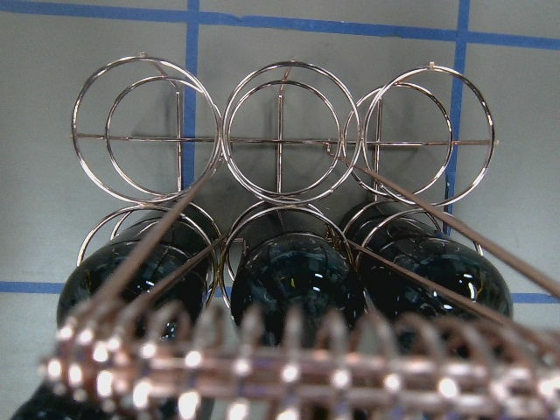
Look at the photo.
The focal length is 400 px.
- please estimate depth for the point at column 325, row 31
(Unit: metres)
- 0.348 metres or so.
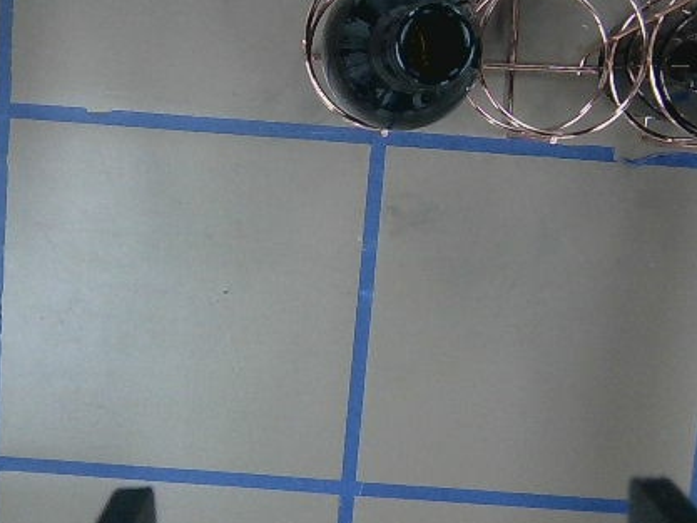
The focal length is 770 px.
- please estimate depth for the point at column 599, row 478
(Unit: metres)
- 0.540 metres or so.
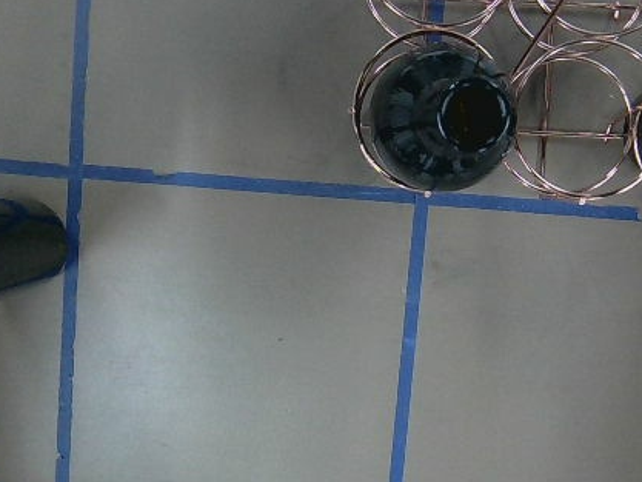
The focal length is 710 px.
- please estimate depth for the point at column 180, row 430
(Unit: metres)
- 0.527 metres or so.
